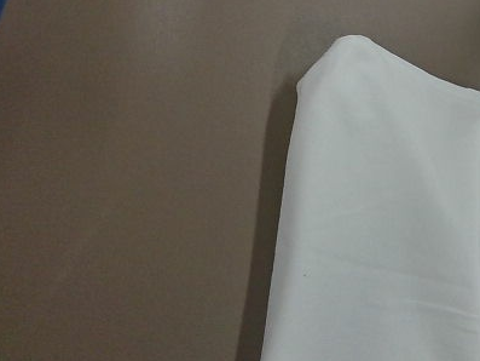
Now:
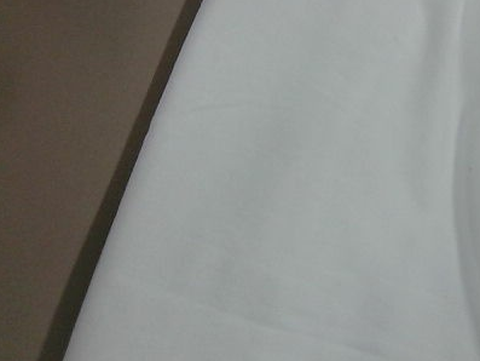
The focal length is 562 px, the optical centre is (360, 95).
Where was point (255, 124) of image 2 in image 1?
out of view
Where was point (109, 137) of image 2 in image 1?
out of view
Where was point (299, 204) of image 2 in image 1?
out of view
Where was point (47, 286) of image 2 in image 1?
out of view
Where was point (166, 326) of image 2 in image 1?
out of view
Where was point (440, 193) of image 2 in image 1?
out of view
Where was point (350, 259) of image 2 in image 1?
out of view
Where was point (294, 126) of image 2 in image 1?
out of view
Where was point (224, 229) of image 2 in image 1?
out of view
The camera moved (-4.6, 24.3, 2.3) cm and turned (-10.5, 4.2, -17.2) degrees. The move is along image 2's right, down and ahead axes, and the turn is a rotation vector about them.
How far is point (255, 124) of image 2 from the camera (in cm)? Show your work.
Same point in image 1: out of view, so can't triangulate
Depth by eye ≈ 28.6 cm
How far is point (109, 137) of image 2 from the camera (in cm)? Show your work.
Same point in image 1: out of view, so can't triangulate
Depth by eye ≈ 24.4 cm
